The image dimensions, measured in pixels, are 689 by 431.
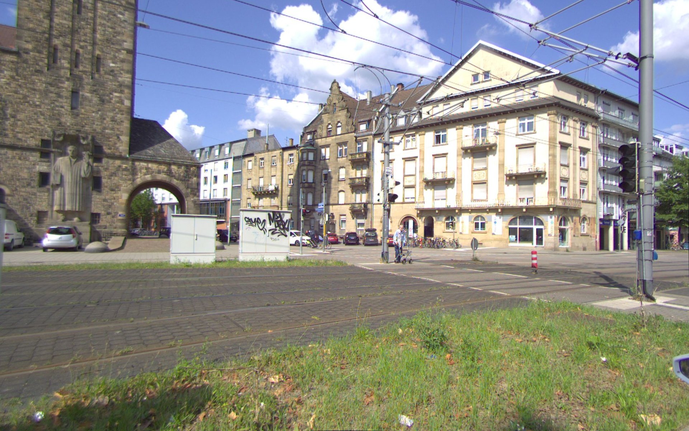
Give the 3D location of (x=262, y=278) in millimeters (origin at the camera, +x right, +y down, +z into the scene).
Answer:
(-2326, 1605, 9721)

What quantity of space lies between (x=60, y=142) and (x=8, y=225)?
7549 millimetres

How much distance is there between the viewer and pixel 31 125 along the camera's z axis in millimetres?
25198

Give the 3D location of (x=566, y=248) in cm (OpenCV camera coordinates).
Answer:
(2427, 319, 3920)

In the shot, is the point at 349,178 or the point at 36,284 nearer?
the point at 36,284

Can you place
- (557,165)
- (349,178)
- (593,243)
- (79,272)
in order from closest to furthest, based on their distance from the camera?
(79,272) < (557,165) < (593,243) < (349,178)

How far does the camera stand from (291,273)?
10.7 m

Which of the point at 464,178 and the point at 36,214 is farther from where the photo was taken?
the point at 464,178

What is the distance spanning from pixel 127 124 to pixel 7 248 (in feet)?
40.2

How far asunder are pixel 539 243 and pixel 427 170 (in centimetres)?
1586

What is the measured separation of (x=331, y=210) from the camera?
56.2 meters

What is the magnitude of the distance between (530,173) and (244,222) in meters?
35.8

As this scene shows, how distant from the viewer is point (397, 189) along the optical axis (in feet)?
162

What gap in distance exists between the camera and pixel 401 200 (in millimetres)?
48873

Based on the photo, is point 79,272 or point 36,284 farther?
point 79,272

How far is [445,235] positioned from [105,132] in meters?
36.8

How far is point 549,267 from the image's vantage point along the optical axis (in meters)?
14.7

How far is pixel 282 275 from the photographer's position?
33.8 ft

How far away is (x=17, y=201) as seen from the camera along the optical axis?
81.3 ft

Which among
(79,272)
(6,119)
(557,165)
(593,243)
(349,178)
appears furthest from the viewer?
(349,178)

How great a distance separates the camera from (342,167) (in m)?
55.2

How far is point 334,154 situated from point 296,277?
1860 inches

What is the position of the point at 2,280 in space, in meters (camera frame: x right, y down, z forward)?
(-8.23, 1.44, 8.44)
